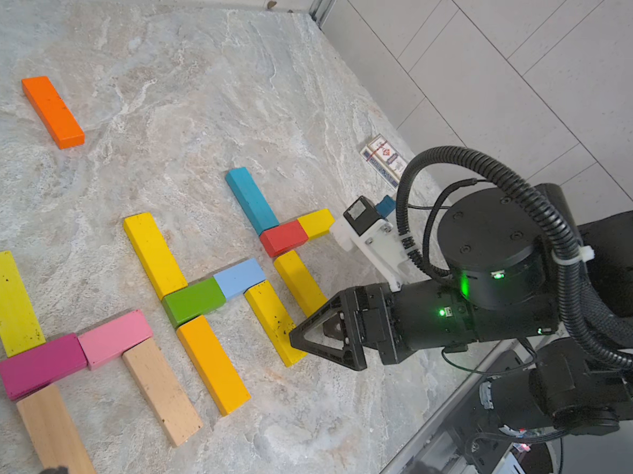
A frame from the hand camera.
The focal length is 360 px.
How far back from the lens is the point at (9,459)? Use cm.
approximately 20.6cm
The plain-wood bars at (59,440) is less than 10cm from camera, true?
no
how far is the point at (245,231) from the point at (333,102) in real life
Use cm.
approximately 36.6cm
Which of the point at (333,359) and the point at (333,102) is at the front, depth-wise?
the point at (333,359)
